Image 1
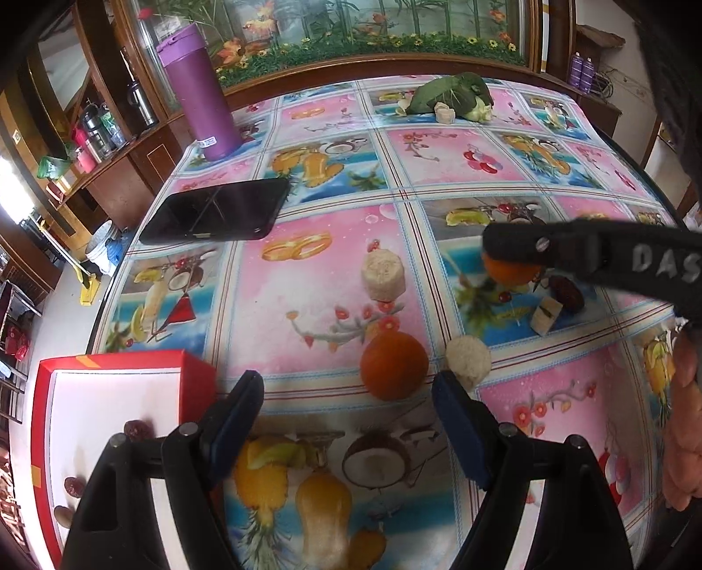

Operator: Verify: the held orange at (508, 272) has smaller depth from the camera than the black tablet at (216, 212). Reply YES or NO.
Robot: YES
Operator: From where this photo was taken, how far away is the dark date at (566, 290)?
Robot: That's 13.5 cm.
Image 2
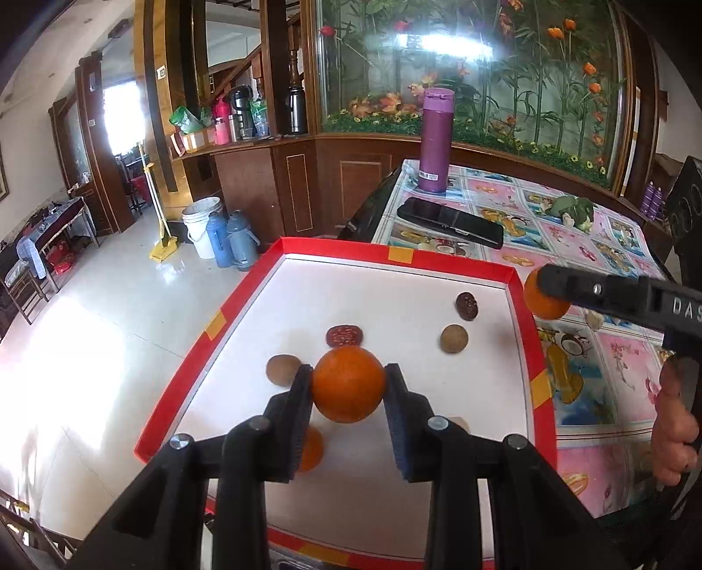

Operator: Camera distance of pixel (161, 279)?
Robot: Close to 161.4 cm.
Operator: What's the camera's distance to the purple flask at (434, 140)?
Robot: 43.6 cm.
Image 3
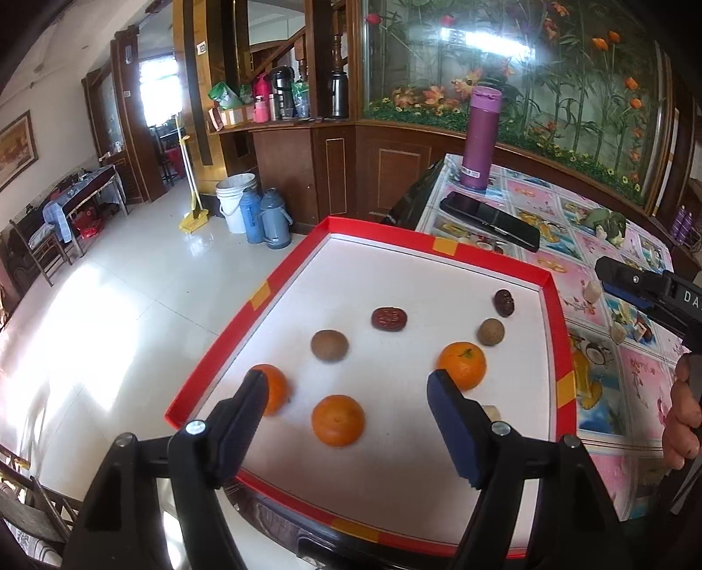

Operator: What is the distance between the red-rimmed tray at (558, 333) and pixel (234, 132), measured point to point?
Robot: approx 212.8 cm
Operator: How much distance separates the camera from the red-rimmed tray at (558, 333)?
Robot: Its depth is about 18.6 cm.
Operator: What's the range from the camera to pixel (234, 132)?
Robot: I'd estimate 156.5 cm.
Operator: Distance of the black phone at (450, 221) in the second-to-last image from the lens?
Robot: It's 37.6 cm away.
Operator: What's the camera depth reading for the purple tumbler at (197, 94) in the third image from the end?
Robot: I'd estimate 23.3 cm.
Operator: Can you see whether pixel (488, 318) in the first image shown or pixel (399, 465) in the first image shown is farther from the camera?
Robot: I'd go with pixel (488, 318) in the first image shown.
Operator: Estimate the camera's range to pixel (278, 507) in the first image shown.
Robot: Roughly 10.8 cm from the viewpoint.
